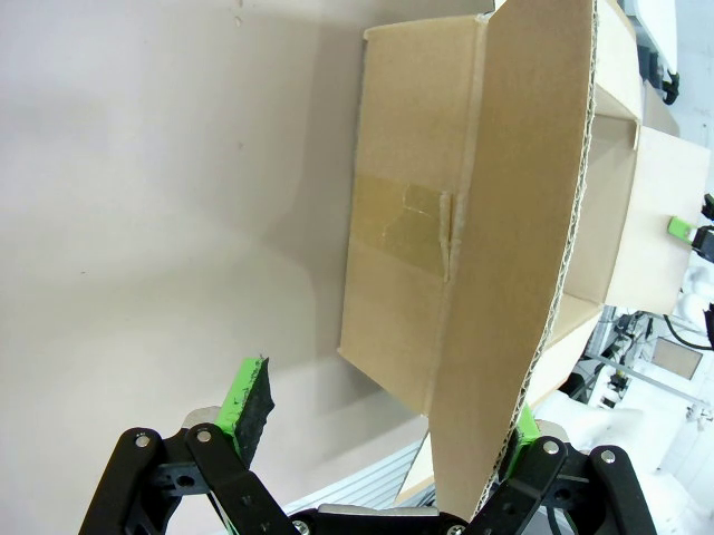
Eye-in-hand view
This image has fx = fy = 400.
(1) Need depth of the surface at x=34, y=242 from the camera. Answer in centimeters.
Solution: around 16.9 centimeters
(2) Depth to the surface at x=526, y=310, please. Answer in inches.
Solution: around 5.4 inches
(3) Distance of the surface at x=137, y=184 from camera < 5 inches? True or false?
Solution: false
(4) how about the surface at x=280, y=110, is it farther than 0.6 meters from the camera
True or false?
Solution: false
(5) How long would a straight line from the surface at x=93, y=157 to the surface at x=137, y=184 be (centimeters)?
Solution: around 3.1 centimeters
